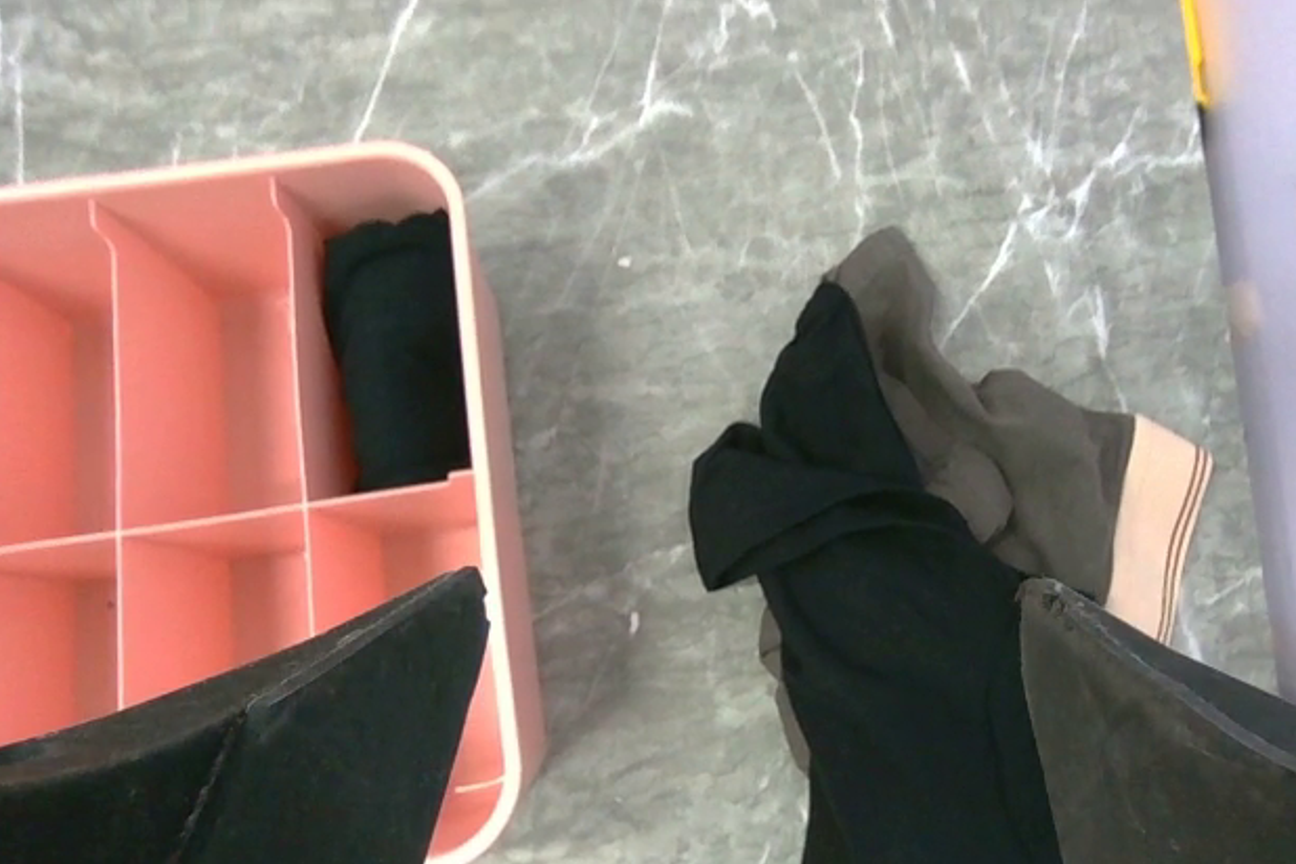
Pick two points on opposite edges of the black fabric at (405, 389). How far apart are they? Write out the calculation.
Actual size: about 9.6 cm
Edges: (378, 223), (421, 481)
Apparent size = sqrt((421 - 378)^2 + (481 - 223)^2) = 262 px
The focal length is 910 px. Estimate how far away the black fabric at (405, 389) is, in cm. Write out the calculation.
Depth = focal length * actual size / apparent size = 910 * 9.6 / 262 = 33.3 cm
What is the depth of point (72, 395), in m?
0.36
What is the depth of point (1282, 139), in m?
0.39
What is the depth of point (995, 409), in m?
0.36
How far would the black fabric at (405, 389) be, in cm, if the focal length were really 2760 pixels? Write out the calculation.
Depth = focal length * actual size / apparent size = 2760 * 9.6 / 262 = 101.1 cm
